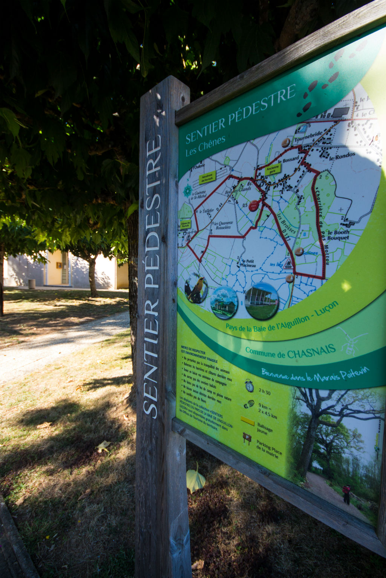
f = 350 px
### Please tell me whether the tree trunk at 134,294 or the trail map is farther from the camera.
The tree trunk.

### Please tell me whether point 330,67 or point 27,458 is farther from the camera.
Point 27,458.

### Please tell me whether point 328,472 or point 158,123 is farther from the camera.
Point 158,123.

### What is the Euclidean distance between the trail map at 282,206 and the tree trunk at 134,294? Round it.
211 cm.

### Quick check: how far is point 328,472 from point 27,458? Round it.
214 cm.

